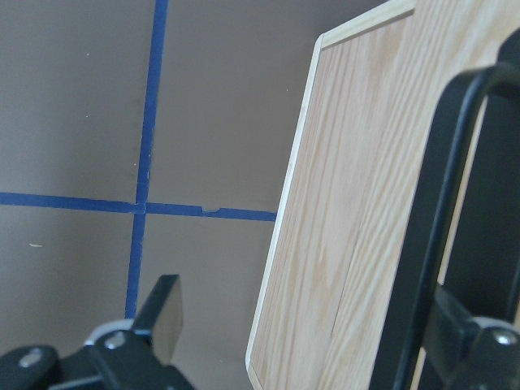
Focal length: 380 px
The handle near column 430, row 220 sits 6.3 cm from the gripper's fingertips.
